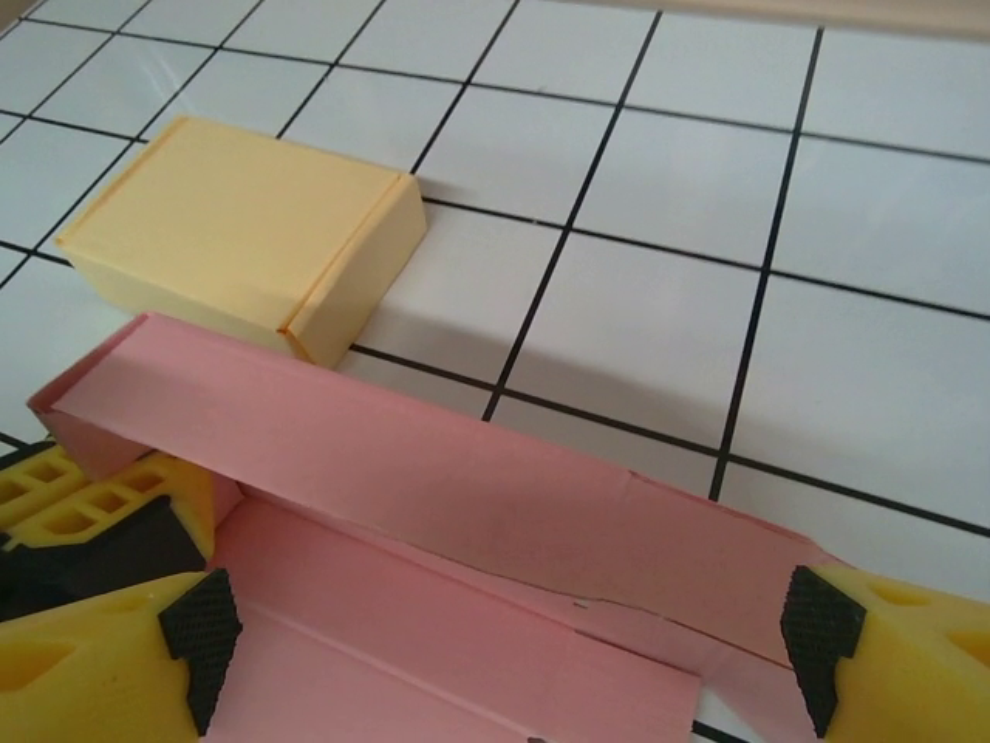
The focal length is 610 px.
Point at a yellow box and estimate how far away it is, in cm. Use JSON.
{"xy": [249, 236], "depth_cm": 28.4}
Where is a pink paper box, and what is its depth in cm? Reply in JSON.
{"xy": [452, 576], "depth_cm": 23.8}
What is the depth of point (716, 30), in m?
0.386
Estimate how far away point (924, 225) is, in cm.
29.4
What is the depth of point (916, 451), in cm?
24.1
